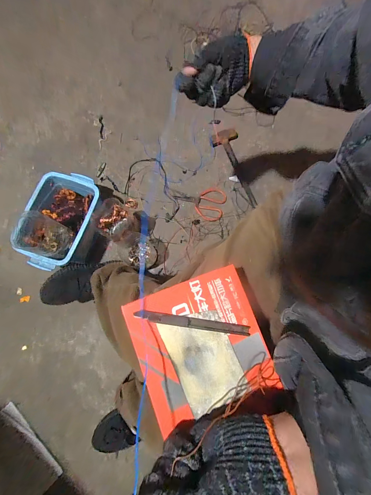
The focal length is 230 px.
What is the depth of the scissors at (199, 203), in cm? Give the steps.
Edge pixels: (173, 196), (227, 197)
Real size across the view ~ 19.7 cm
Size in the image = sqrt((227 - 173)**2 + (197 - 196)**2) = 54 px
Depth = focal length * real size / size in the image = 230 * 19.7 / 54 = 83.9 cm
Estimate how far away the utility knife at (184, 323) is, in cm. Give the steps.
Edge pixels: (133, 314), (249, 331)
Real size across the view ~ 13.9 cm
Size in the image = sqrt((249 - 133)**2 + (331 - 314)**2) = 117 px
Depth = focal length * real size / size in the image = 230 * 13.9 / 117 = 27.3 cm
